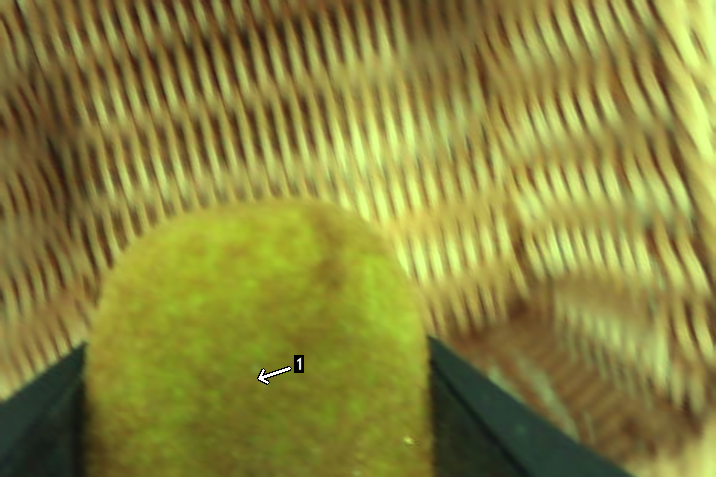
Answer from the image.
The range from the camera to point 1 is 4 inches.
